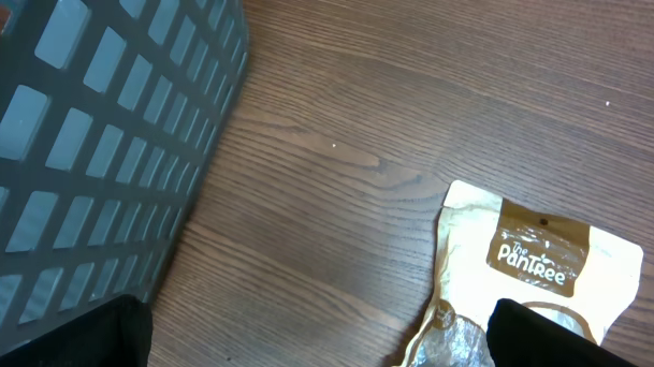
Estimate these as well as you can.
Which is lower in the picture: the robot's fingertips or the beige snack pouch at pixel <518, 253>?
The robot's fingertips
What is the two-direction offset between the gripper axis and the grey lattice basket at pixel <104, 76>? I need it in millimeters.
Left by 89 millimeters and up by 52 millimeters
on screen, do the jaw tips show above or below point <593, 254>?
Below
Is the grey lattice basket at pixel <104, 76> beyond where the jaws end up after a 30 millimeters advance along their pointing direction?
Yes
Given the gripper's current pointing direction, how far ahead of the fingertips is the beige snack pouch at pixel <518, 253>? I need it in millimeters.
155 millimeters
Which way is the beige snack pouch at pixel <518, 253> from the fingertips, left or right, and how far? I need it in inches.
Right by 6.4 inches
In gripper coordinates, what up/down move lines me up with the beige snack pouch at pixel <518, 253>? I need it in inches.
Down by 3.6 inches
